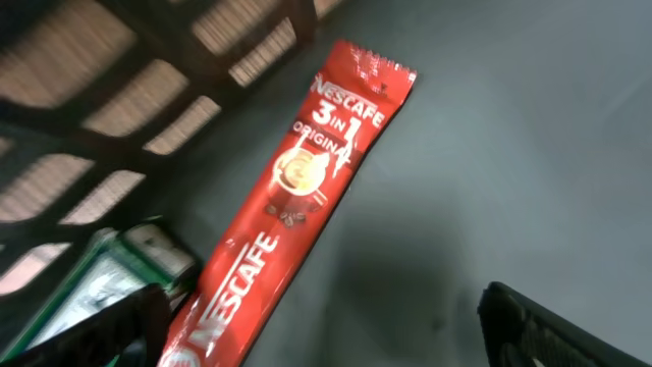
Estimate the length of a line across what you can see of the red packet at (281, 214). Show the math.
Actual size ≈ 3.2 cm
Endpoints: (249, 195), (317, 237)
Apparent size = sqrt((317 - 249)^2 + (237 - 195)^2) = 80 px
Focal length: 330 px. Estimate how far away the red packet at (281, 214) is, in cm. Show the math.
Distance = focal length * actual size / apparent size = 330 * 3.2 / 80 = 13.2 cm
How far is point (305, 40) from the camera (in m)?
0.124
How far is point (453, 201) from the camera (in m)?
0.133
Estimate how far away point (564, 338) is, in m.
0.063
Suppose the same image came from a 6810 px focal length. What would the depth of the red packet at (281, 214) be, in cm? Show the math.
Distance = focal length * actual size / apparent size = 6810 * 3.2 / 80 = 272.4 cm
